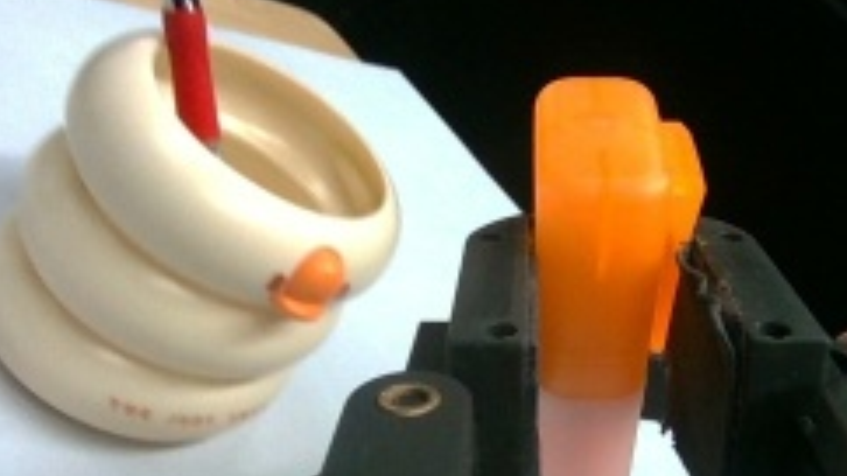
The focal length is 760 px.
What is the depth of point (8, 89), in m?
0.311
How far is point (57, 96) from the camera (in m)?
0.328
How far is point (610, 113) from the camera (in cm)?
9.8
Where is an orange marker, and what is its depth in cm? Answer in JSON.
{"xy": [617, 166], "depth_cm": 9.0}
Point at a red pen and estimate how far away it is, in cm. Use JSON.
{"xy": [183, 19], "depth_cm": 21.4}
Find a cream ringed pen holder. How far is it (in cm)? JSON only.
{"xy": [173, 264], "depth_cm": 19.8}
